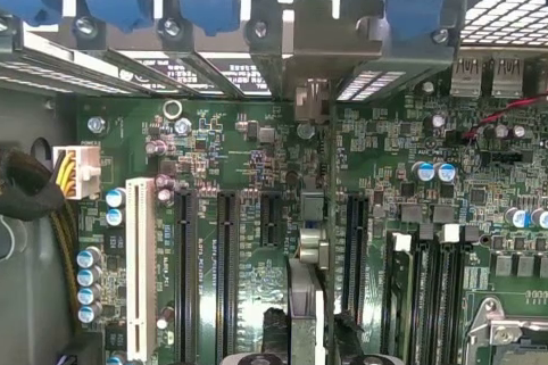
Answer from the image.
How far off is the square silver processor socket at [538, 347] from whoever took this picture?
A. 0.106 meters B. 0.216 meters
B.
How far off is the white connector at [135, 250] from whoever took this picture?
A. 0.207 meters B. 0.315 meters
A.
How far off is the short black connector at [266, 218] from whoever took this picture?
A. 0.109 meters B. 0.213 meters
B.
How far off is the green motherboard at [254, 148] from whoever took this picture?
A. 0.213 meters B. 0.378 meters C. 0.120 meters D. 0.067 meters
A.
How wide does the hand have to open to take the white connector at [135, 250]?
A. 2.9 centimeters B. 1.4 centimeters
B.
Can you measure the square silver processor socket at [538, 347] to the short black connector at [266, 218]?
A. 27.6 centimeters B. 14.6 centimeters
B.
